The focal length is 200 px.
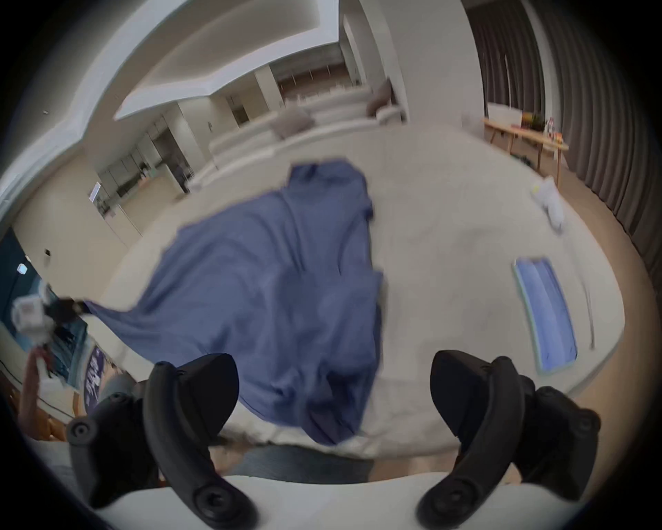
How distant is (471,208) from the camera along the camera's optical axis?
259 mm

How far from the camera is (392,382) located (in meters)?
0.155

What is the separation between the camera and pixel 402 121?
1.437 meters

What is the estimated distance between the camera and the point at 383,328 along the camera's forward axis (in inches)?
7.54

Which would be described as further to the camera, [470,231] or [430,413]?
[470,231]

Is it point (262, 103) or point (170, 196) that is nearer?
point (170, 196)

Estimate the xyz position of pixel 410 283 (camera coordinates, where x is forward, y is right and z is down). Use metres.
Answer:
(0.215, 0.092, 0.021)

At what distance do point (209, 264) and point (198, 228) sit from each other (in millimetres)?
224

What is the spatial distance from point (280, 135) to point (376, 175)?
2262 mm

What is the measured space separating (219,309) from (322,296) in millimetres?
170

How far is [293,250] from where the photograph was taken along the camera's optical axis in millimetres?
290

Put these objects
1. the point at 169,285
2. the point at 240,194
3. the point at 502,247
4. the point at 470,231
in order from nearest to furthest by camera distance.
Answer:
the point at 502,247 → the point at 470,231 → the point at 169,285 → the point at 240,194

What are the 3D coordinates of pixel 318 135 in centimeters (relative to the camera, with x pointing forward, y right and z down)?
(163.3, -11.7, -125.4)

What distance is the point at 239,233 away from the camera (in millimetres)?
367

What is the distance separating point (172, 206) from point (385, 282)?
1.665 meters

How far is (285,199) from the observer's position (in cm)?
39.0

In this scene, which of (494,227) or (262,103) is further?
(262,103)

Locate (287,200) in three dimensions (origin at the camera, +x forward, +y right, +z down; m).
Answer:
(0.385, -0.088, -0.134)

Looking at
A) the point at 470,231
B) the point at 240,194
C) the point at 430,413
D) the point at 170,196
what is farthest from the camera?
the point at 170,196

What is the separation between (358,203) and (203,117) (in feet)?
20.510

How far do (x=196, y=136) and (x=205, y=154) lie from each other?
566 mm

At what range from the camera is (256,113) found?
5.728 meters

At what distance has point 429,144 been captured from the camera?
0.474 metres
